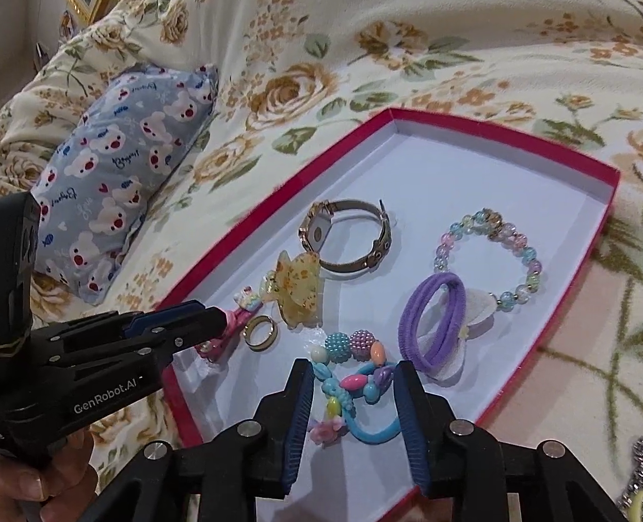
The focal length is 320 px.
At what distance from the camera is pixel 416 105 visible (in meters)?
0.31

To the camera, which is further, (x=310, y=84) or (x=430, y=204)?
(x=310, y=84)

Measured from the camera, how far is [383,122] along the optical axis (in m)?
0.28

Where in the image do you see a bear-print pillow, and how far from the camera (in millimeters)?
[119,164], 495 millimeters

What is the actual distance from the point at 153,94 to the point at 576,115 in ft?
2.33

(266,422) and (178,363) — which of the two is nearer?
(266,422)

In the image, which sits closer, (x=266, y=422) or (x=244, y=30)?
(x=266, y=422)

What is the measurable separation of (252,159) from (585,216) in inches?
16.06

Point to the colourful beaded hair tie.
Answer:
(352, 387)

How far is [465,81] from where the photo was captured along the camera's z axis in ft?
0.96

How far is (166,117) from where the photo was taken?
1.826 ft

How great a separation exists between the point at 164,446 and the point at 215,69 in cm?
72.6

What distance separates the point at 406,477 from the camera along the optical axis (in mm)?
110

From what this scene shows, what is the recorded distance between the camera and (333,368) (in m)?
0.16

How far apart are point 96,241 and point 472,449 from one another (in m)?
0.61

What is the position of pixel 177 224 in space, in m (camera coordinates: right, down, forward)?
(-0.214, -0.057, 0.439)

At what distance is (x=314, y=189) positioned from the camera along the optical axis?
26.6cm

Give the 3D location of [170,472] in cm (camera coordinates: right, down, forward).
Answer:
(-4.0, 5.2, 6.1)

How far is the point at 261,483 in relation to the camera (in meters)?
0.06

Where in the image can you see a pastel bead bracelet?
[488, 257]
